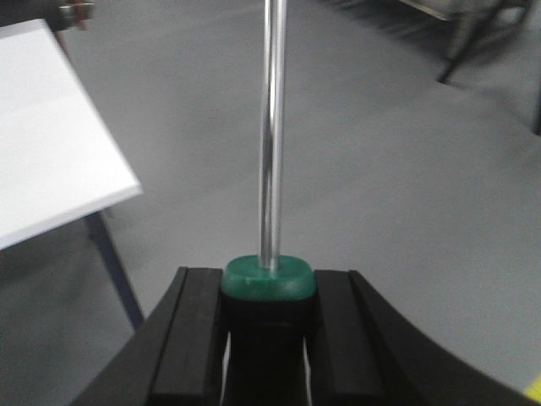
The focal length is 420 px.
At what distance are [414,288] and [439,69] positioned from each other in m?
1.517

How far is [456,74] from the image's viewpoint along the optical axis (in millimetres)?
2391

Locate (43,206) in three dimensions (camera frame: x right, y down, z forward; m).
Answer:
(-0.329, 0.028, 0.615)

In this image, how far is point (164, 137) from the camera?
1.949m

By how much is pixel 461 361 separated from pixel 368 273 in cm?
142.5

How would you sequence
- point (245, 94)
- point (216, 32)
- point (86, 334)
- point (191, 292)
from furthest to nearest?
point (216, 32) → point (245, 94) → point (86, 334) → point (191, 292)

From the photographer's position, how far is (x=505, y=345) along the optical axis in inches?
49.98

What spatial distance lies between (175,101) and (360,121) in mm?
939

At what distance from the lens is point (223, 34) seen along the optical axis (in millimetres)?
2683

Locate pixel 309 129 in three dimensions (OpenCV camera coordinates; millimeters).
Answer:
(189, -278, 2013)

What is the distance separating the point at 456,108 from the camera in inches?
84.68

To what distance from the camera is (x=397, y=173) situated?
180.0 centimetres

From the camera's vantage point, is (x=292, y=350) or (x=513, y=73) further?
(x=513, y=73)

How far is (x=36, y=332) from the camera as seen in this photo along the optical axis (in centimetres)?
127.8

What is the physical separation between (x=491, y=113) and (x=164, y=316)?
92.96 inches

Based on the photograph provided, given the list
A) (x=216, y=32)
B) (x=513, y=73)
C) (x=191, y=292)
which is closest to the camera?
(x=191, y=292)

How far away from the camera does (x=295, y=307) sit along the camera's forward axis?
100mm

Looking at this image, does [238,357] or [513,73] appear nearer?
[238,357]

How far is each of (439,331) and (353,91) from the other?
1.352 m

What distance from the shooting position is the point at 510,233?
5.171 feet

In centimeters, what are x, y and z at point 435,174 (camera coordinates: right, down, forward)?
(70.4, -5.6, 179.9)

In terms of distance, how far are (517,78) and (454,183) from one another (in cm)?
104.0

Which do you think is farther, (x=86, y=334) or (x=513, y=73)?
(x=513, y=73)
